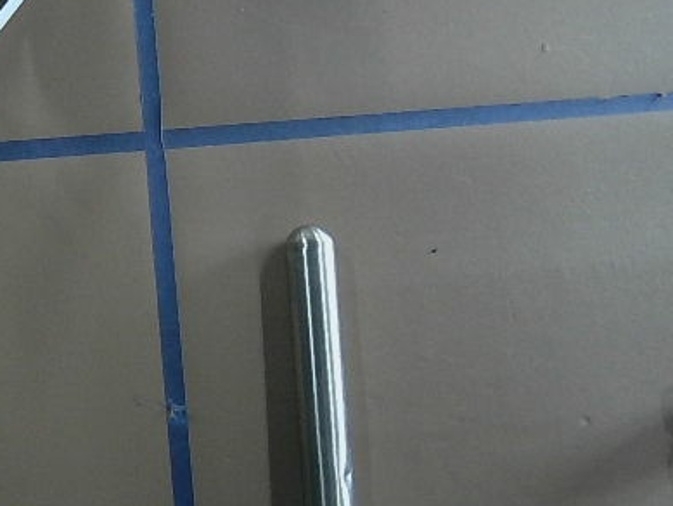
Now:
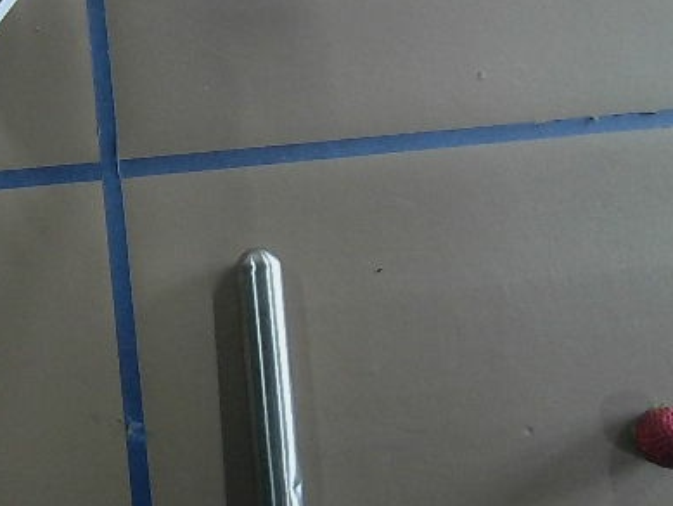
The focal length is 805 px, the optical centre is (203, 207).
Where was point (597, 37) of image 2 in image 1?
[667, 9]
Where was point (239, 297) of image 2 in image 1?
[289, 276]
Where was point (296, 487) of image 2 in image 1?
[346, 476]
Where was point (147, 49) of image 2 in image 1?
[194, 12]
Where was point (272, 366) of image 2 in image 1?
[322, 349]
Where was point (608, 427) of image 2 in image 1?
[668, 418]
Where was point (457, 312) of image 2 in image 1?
[515, 296]
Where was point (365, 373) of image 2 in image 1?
[418, 358]
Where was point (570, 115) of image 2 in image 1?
[637, 91]
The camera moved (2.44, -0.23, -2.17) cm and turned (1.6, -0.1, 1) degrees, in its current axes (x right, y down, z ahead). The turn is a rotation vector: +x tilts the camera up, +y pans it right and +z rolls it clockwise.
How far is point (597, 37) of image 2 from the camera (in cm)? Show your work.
In image 1: (667, 9)
Lens distortion: small
With the camera's turn undone = (667, 9) rotated by (-1.6, 0.1, -1) degrees = (662, 24)
Shift in x = 662 - 597 = 65 px
Pixels from centre = 662 - 203 = 459 px
Depth = (focal length · move right - pixels from centre · move ahead) / shift = (805 · 2.44 - 459 · (-2.17)) / 65 = (1964.2 - (-996.03)) / 65 = 2960.23 / 65 = 45.5 cm
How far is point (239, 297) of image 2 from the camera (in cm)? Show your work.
In image 1: (289, 276)
Lens distortion: small
With the camera's turn undone = (289, 276) rotated by (-1.6, 0.1, -1) degrees = (292, 297)
Shift in x = 292 - 239 = 53 px
Pixels from centre = 292 - 203 = 89 px
Depth = (focal length · move right - pixels from centre · move ahead) / shift = (805 · 2.44 - 89 · (-2.17)) / 53 = (1964.2 - (-193.13)) / 53 = 2157.33 / 53 = 40.7 cm
